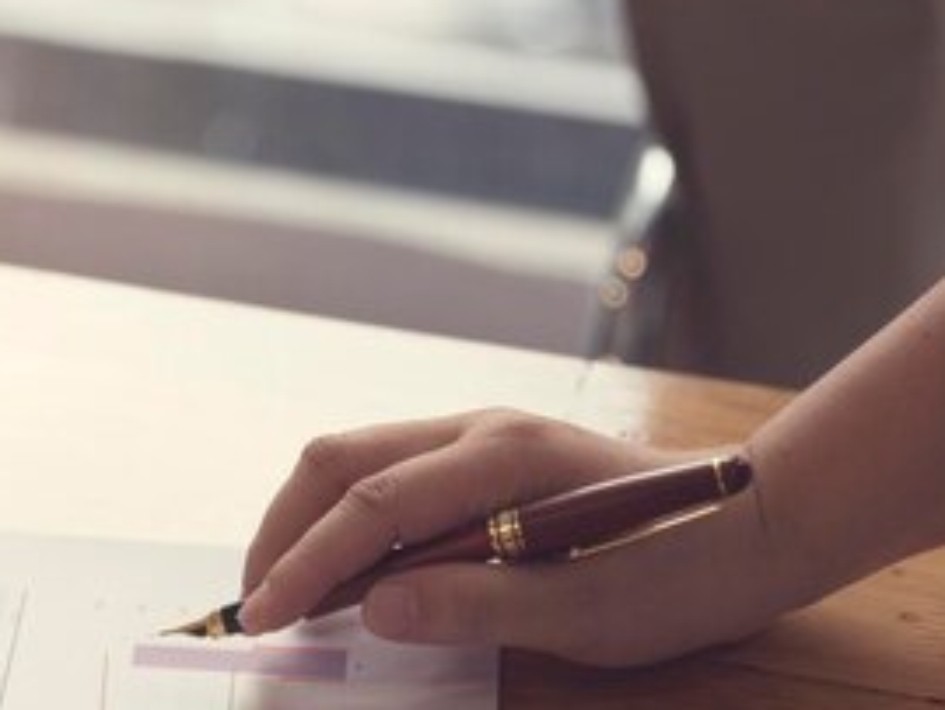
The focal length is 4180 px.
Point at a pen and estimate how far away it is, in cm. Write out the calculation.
Pixel: (540, 529)
Edges: (169, 634), (750, 473)
Span in pixels = √((750 − 169)² + (634 − 473)²) = 603 px
Physical span ≈ 14.5 cm
Distance from the camera = focal length × physical span ÷ span in pixels = 4180 × 14.5 ÷ 603 = 100.5 cm
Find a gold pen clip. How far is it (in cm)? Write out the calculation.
Pixel: (649, 529)
Edges: (565, 561), (729, 501)
Span in pixels = √((729 − 565)² + (561 − 501)²) = 175 px
Physical span ≈ 4.2 cm
Distance from the camera = focal length × physical span ÷ span in pixels = 4180 × 4.2 ÷ 175 = 100.3 cm
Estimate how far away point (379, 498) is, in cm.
100.5
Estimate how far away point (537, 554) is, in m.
1.005
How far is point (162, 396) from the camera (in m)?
1.109
